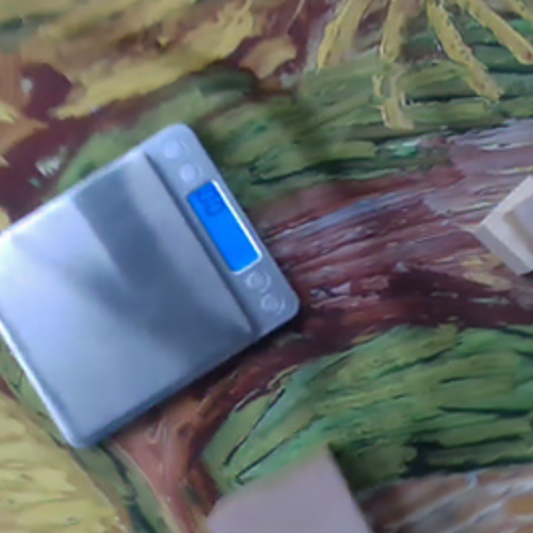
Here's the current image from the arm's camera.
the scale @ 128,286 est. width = 12.5cm
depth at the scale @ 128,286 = 42.2cm
